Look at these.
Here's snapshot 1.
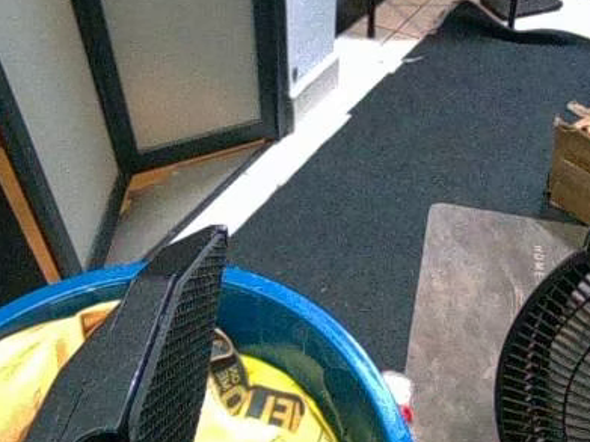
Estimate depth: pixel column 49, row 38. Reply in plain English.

The camera is separated from pixel column 49, row 38 by 89 cm.

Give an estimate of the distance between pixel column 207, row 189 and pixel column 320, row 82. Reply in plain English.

Pixel column 320, row 82 lies at a distance from pixel column 207, row 189 of about 36 cm.

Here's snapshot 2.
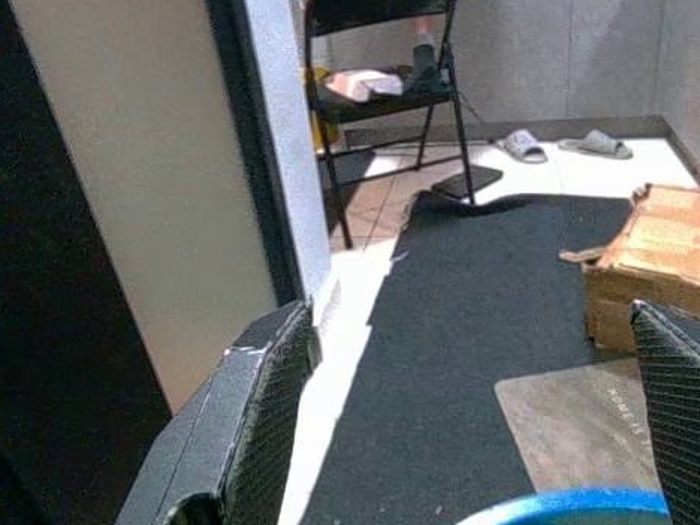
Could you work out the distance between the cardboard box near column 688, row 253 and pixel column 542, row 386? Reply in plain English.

The direct distance between the cardboard box near column 688, row 253 and pixel column 542, row 386 works out to 35 cm.

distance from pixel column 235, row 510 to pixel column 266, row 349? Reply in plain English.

Straight-line distance, pixel column 235, row 510 to pixel column 266, row 349: 2 cm.

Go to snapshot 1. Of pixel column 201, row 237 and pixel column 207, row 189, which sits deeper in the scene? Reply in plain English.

For pixel column 201, row 237 versus pixel column 207, row 189, the deeper object is pixel column 207, row 189.

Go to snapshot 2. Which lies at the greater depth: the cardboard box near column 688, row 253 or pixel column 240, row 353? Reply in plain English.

Between the cardboard box near column 688, row 253 and pixel column 240, row 353, the object deeper in the scene is the cardboard box near column 688, row 253.

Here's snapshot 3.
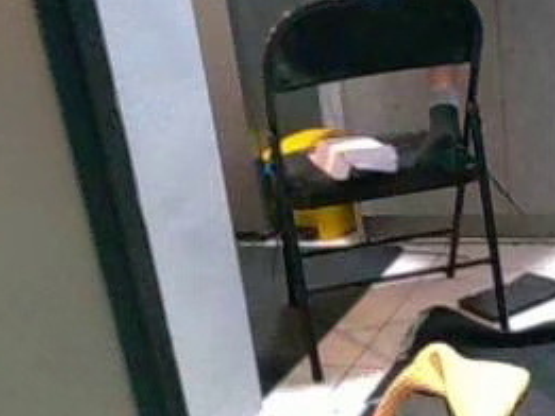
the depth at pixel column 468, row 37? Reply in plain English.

The camera depth at pixel column 468, row 37 is 155 cm.

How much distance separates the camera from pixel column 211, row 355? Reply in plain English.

The camera depth at pixel column 211, row 355 is 121 cm.

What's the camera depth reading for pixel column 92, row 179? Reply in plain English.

Pixel column 92, row 179 is at a depth of 105 cm.

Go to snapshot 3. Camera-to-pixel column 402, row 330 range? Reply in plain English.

The distance between the lens and pixel column 402, row 330 is 174 cm.

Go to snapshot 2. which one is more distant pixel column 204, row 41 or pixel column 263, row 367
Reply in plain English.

Between pixel column 204, row 41 and pixel column 263, row 367, the object deeper in the scene is pixel column 204, row 41.

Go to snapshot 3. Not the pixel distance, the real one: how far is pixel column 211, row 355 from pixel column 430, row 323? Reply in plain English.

The segment joining pixel column 211, row 355 and pixel column 430, row 323 has a length of 65 cm.

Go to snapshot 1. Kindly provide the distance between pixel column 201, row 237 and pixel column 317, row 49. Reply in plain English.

Pixel column 317, row 49 lies at a distance from pixel column 201, row 237 of about 123 cm.

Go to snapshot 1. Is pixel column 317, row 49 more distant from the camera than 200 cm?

No.

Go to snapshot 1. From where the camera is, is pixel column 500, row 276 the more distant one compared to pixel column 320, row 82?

No.

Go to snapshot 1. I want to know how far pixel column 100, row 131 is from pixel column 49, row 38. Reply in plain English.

The distance separating pixel column 100, row 131 and pixel column 49, row 38 is roughly 21 cm.

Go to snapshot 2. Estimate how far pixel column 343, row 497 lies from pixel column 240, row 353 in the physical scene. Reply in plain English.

Pixel column 240, row 353 and pixel column 343, row 497 are 93 cm apart.

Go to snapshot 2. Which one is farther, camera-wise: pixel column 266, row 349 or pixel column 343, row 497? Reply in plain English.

Given pixel column 266, row 349 and pixel column 343, row 497, the farther one from the lens is pixel column 343, row 497.

